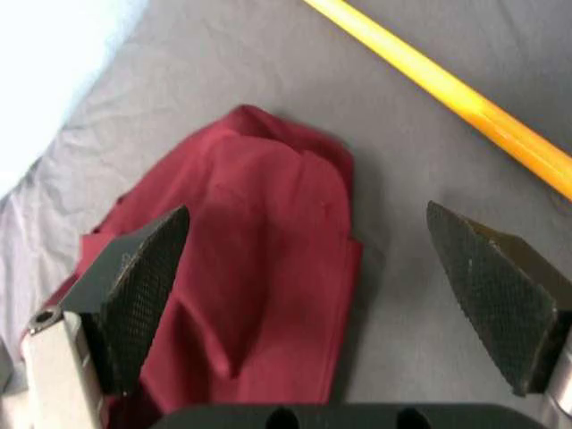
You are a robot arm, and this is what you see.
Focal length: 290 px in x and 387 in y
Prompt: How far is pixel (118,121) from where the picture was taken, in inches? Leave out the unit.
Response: 12.8

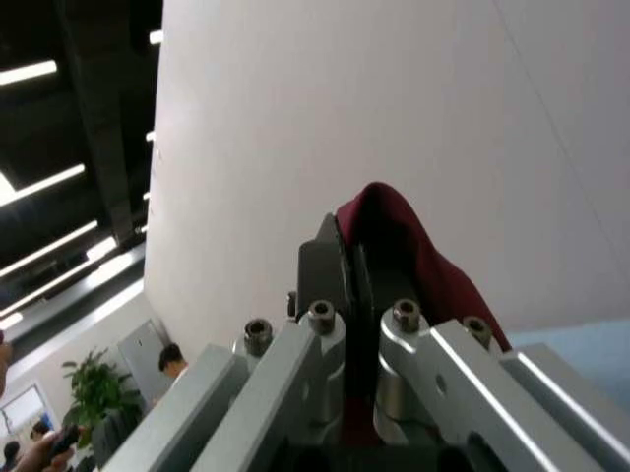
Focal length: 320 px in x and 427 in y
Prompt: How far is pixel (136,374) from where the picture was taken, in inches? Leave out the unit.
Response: 177.2

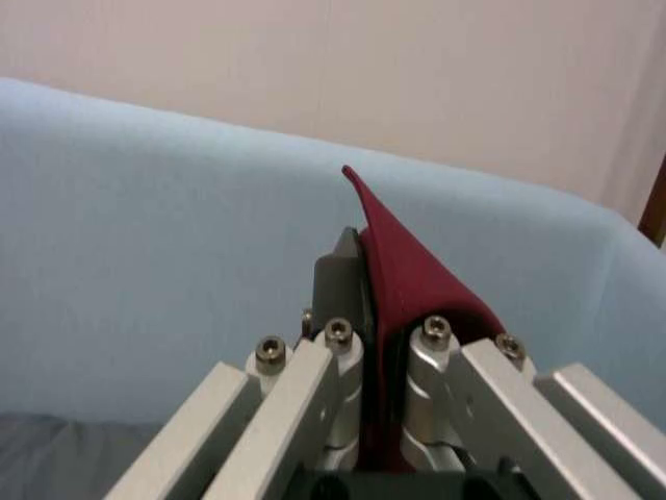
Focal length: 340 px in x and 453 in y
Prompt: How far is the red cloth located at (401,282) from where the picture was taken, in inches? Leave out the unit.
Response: 3.9

